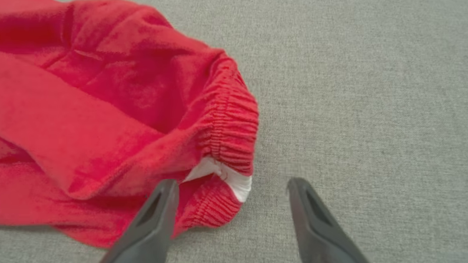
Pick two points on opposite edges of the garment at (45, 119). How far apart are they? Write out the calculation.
Real span ≈ 11.4 cm
Endpoints: (30, 224), (63, 2)
Span in pixels = √((63 - 30)² + (224 - 2)²) = 224 px
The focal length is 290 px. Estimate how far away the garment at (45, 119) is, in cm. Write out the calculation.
Distance from the camera = focal length × real span / span in pixels = 290 × 11.4 / 224 = 14.8 cm
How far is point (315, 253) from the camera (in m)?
0.08
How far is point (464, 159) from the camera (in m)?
0.16
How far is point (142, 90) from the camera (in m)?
0.15
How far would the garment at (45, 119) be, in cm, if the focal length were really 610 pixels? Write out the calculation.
Distance from the camera = focal length × real span / span in pixels = 610 × 11.4 / 224 = 31.0 cm
